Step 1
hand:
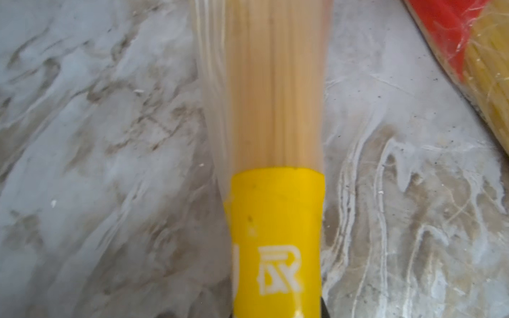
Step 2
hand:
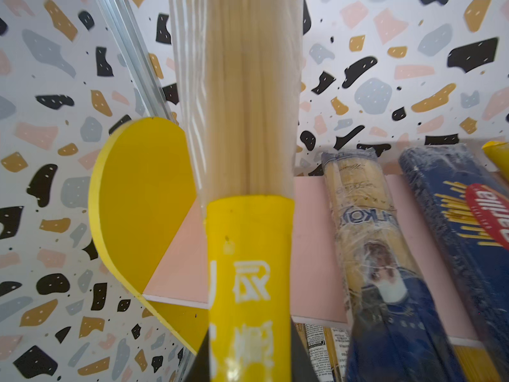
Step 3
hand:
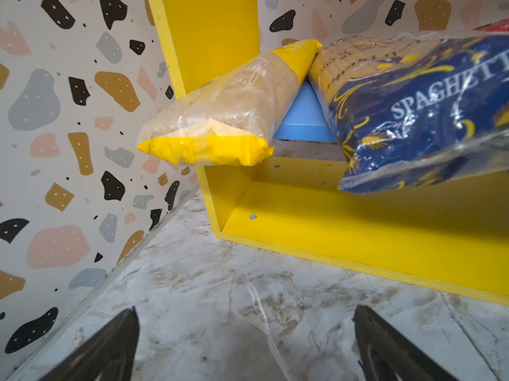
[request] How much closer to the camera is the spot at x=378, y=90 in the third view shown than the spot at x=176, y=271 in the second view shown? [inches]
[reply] 5.8 inches
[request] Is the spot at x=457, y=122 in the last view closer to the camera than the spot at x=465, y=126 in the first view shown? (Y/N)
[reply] Y
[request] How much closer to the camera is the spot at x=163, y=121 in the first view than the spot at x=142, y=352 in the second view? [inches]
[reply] 12.1 inches
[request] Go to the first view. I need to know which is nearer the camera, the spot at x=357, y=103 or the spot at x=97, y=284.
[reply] the spot at x=97, y=284
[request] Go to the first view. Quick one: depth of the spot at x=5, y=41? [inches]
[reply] 6.8 inches
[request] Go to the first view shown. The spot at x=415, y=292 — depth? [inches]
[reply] 4.4 inches
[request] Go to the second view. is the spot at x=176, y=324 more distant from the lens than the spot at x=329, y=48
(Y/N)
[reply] N
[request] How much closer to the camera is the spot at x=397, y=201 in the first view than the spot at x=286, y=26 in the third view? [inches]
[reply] 11.6 inches
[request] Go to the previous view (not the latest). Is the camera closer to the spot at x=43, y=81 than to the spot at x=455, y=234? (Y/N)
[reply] N
